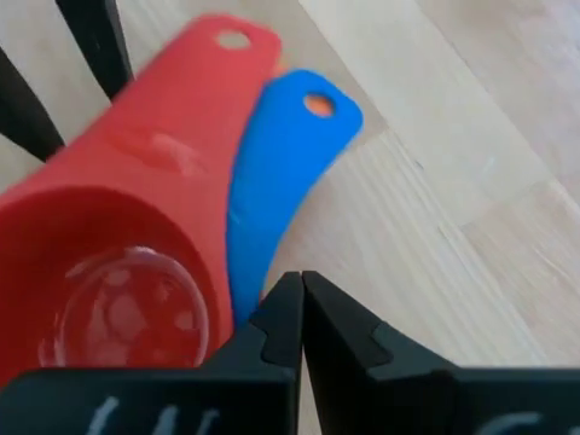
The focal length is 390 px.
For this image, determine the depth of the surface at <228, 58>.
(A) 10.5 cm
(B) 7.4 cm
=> A
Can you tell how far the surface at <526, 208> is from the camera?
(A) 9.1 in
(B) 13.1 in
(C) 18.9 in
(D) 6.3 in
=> D
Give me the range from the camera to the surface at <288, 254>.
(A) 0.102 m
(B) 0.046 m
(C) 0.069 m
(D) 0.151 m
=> D
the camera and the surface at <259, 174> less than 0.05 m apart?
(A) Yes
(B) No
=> B
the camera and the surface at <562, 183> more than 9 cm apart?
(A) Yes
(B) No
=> A
